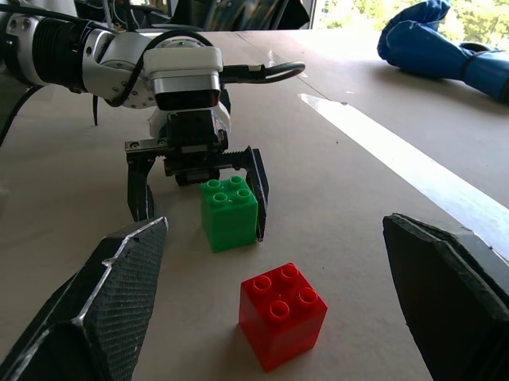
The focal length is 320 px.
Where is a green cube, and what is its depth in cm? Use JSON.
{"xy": [228, 202], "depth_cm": 20.3}
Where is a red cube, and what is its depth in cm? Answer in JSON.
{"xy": [281, 313], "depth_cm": 14.3}
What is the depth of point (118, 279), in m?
0.069
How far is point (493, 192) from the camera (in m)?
0.287
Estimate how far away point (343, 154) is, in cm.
32.8
